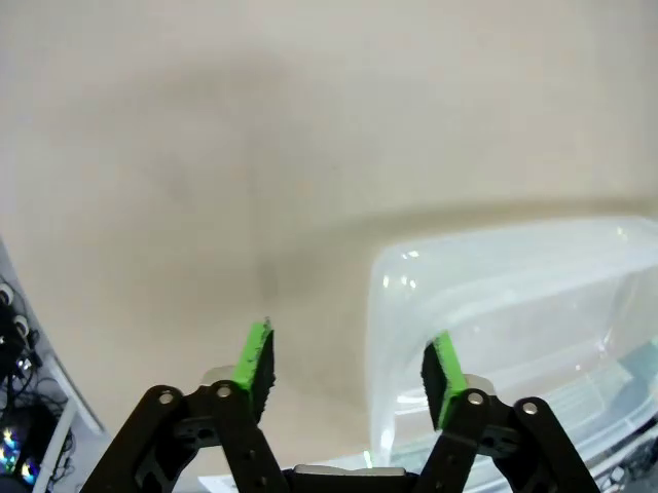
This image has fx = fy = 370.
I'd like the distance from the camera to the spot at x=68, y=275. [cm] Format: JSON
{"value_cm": 20.3}
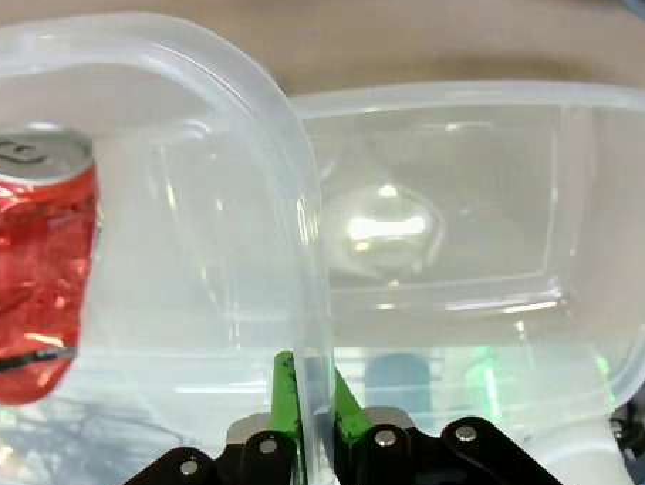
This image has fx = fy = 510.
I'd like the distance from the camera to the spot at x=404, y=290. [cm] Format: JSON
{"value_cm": 36.8}
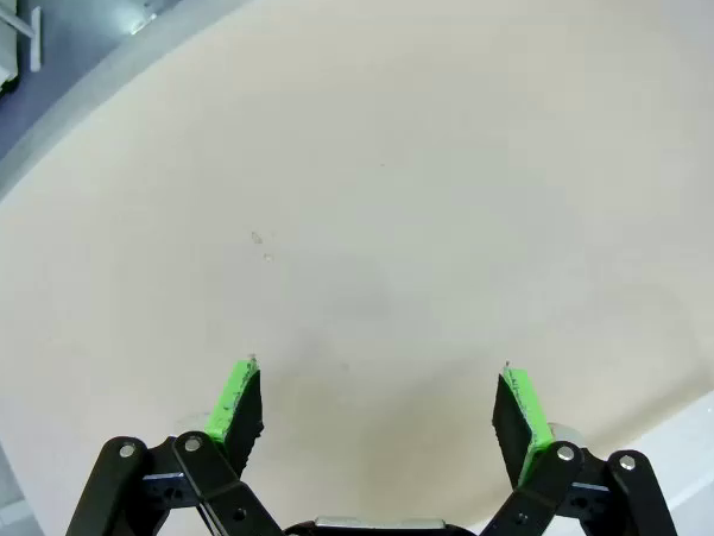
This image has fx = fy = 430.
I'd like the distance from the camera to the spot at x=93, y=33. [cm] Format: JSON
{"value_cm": 125.6}
